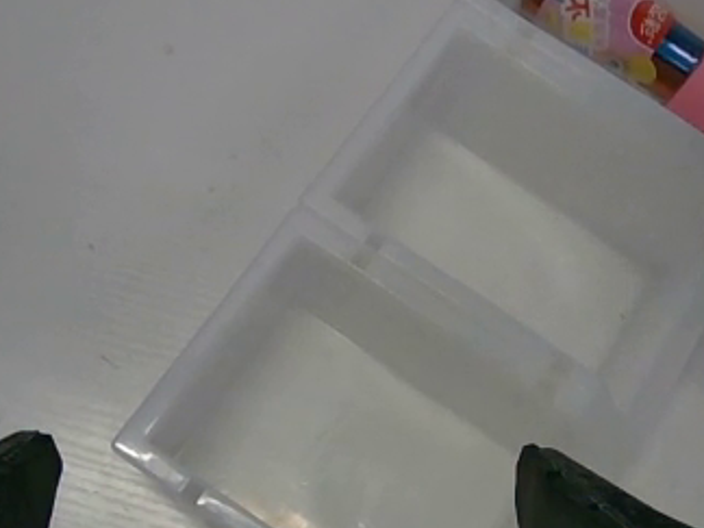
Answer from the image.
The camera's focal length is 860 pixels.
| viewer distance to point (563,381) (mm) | 331 |
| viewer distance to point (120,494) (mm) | 366 |
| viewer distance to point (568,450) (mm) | 358 |
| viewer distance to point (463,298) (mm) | 337 |
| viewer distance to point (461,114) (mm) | 421 |
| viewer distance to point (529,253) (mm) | 427 |
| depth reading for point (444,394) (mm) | 388 |
